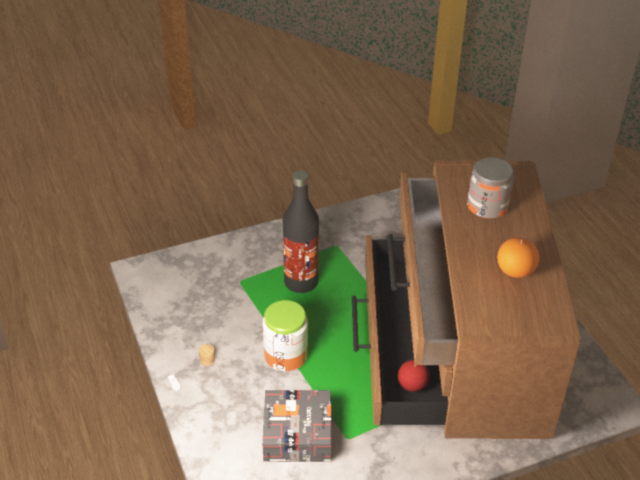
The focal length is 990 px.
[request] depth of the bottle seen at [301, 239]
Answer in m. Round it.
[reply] Approx. 2.1 m
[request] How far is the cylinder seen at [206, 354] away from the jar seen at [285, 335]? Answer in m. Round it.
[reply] Approx. 0.2 m
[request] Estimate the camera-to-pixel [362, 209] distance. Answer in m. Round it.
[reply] Approx. 2.4 m
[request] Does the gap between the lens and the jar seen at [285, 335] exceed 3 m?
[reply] No
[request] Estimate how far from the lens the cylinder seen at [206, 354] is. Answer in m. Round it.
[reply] Approx. 2.0 m
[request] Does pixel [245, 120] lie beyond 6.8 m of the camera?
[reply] No
